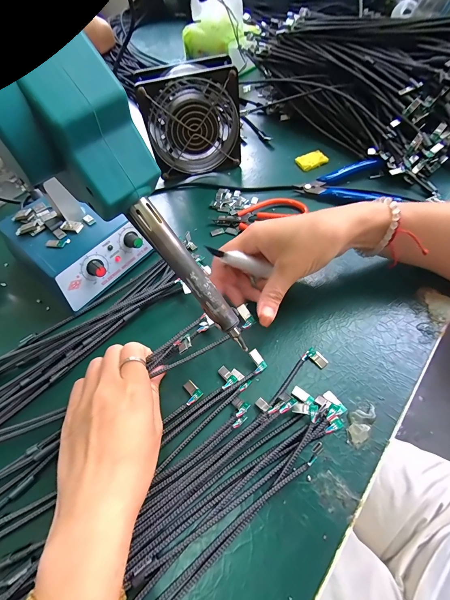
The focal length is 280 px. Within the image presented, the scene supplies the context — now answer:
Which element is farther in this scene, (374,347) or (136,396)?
(374,347)

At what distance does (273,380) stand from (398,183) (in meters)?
0.306

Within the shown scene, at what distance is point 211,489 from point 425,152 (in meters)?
0.421

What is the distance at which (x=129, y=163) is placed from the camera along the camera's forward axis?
135mm

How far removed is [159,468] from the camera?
20.6cm

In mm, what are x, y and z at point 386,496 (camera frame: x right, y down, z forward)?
(218, 264, 375)

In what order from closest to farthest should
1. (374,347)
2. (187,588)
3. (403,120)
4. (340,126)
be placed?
(187,588) → (374,347) → (403,120) → (340,126)

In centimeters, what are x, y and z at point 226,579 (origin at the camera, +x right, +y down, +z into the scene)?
(0.1, 17.6, 17.6)

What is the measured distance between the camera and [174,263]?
0.507ft

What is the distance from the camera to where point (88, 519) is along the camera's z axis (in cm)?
15.5

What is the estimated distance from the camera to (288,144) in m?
0.433

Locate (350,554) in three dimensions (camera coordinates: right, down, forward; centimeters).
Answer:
(13.0, 26.3, 28.8)

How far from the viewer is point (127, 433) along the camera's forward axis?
6.99 inches

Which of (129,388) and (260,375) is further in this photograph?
(260,375)

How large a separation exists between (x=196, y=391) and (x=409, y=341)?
19.2cm

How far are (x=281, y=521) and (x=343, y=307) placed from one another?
181 millimetres

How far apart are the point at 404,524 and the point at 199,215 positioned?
481 millimetres

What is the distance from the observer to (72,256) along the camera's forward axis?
27.0 centimetres

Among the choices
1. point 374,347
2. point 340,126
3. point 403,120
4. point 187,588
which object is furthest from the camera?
point 340,126

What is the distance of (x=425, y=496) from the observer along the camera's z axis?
0.365m

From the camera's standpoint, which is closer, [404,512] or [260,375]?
[260,375]

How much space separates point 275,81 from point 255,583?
58.5 centimetres

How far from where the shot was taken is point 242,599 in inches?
6.73
